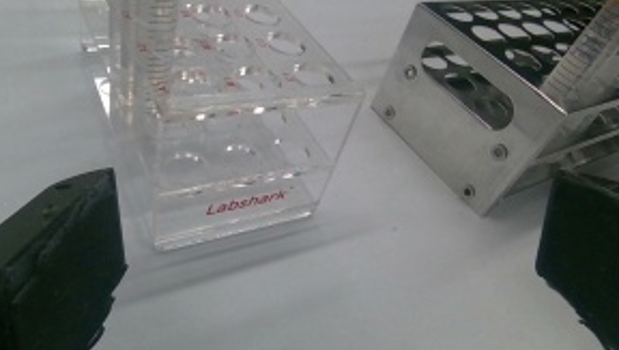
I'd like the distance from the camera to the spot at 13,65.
245 millimetres.
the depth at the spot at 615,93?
246 millimetres.
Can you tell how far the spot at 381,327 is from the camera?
193 millimetres.
